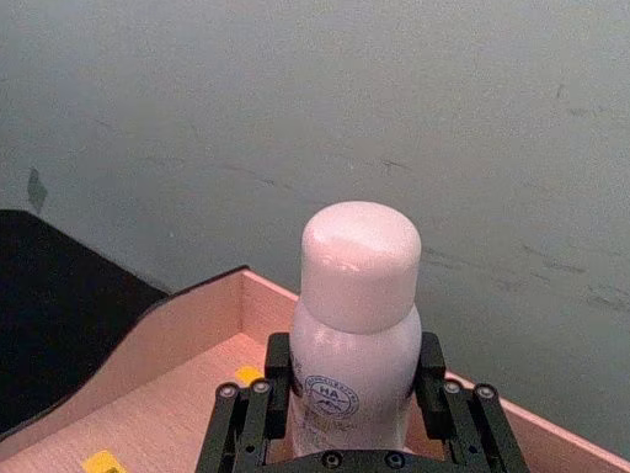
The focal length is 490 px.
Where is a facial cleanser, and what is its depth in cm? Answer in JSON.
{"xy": [356, 319], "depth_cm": 12.8}
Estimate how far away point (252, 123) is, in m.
0.44
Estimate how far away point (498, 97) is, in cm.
30.4
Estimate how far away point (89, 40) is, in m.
0.56
